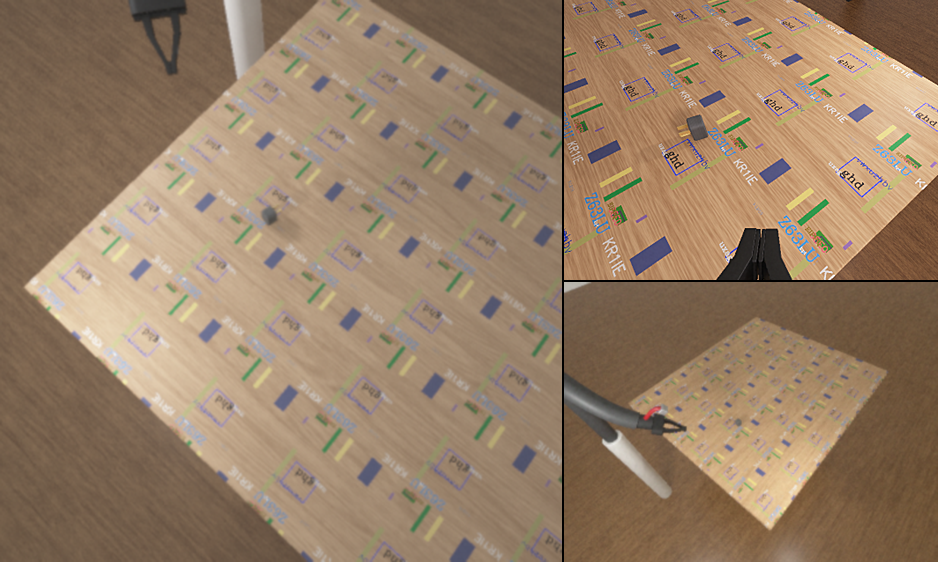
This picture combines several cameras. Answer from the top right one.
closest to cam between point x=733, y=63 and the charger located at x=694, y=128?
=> charger located at x=694, y=128
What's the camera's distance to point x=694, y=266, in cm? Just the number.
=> 29.8
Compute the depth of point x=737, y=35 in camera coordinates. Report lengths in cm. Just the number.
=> 57.3
